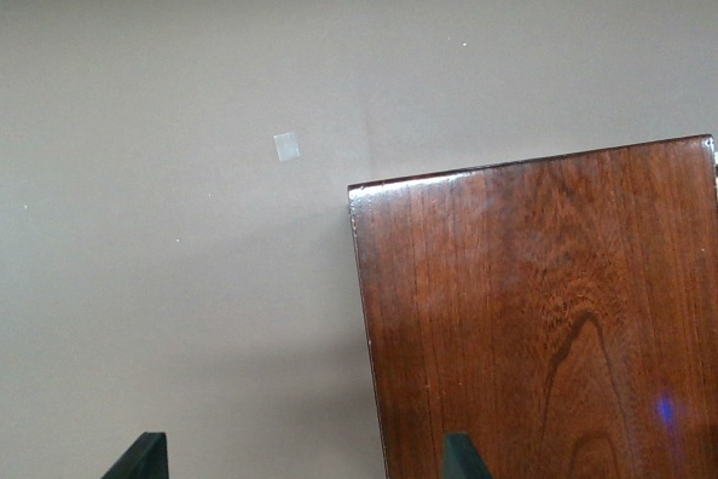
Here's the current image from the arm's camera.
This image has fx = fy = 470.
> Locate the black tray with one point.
I'd need a view that shows the black tray, and this one doesn't.
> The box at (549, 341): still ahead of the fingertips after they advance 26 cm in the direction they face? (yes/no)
No.
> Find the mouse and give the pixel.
No mouse in view, so I can't say.
